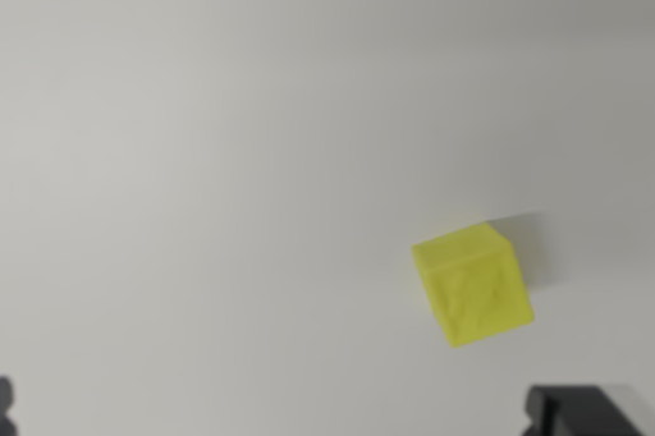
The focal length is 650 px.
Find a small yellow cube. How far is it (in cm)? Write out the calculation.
Location: (467, 266)
Endpoints: (456, 231), (490, 334)
Apparent span = sqrt((490 - 456)**2 + (334 - 231)**2) = 108 px
True span ~ 7.1 cm
Distance = focal length * true span / apparent span = 650 * 7.1 / 108 = 42.7 cm
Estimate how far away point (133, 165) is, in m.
0.440
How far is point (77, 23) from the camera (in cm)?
41.8
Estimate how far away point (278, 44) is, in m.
0.416
